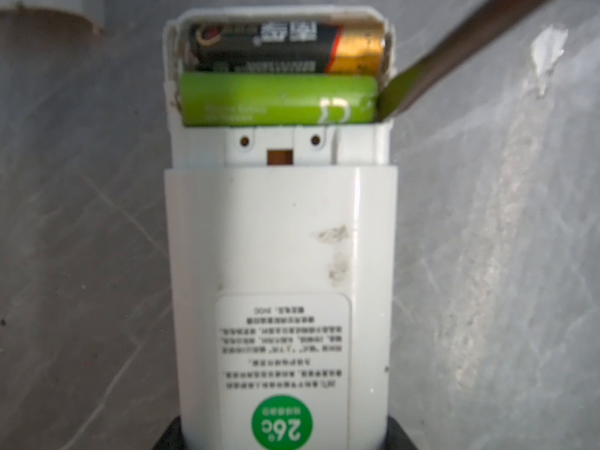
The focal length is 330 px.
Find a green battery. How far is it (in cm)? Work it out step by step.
Location: (221, 99)
Edges: (180, 99), (376, 99)
Span in pixels = 376 - 180 = 196 px
Real span ~ 4.3 cm
Depth = focal length * real span / span in pixels = 330 * 4.3 / 196 = 7.2 cm
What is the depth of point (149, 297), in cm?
10.1
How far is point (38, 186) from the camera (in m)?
0.10
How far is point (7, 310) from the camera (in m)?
0.11
